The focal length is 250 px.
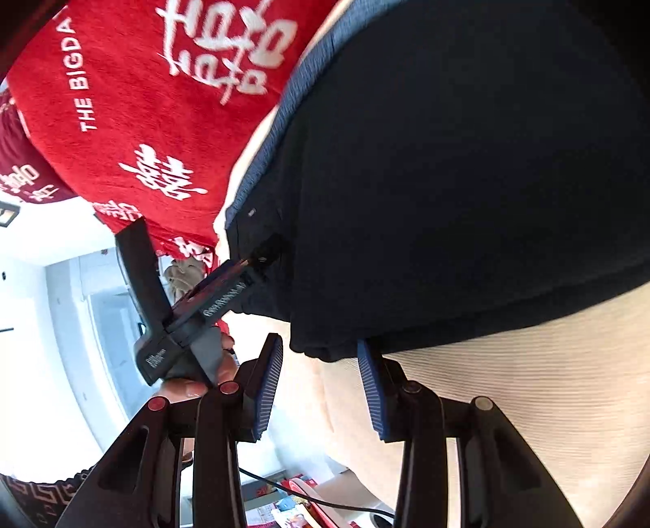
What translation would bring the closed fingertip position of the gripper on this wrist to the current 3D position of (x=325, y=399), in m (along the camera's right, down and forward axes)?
(0.006, 0.101, 0.126)

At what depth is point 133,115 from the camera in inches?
8.36

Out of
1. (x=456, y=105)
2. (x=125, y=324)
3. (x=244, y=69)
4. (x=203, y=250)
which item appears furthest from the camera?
(x=125, y=324)

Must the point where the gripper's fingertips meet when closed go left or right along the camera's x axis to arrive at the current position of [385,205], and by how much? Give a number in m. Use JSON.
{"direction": "right", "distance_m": 0.029}

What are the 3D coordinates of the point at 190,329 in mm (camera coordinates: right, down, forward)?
(-75, 31, 130)

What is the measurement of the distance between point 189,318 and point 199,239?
88.1cm

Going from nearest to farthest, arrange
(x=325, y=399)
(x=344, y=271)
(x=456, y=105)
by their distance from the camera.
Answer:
(x=456, y=105) → (x=344, y=271) → (x=325, y=399)

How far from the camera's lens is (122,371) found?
3.126 m

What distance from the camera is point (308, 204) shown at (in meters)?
0.144

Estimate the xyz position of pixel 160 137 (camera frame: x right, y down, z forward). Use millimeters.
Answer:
(-229, -200, 266)

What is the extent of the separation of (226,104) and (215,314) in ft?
0.822

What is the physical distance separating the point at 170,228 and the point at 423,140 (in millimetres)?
892

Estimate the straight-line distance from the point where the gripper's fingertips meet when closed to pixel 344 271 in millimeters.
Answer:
40

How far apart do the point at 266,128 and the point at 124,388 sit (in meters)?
4.898

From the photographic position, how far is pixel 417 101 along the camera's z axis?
0.263ft

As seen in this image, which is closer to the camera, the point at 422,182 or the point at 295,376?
the point at 422,182

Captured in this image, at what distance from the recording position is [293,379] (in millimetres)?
313

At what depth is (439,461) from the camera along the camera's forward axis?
4.6 centimetres

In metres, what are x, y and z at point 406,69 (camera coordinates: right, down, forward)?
(0.039, -0.092, 0.078)

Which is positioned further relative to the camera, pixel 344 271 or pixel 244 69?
pixel 244 69

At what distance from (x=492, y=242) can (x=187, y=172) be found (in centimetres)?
44.6

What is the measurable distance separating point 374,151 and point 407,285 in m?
0.064

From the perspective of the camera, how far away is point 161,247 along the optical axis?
47.05 inches

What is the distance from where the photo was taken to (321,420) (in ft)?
0.894

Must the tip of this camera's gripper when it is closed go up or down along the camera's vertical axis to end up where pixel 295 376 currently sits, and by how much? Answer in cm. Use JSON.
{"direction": "down", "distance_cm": 9.5}

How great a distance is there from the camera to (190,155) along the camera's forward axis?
321mm

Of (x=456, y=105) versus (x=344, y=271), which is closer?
(x=456, y=105)
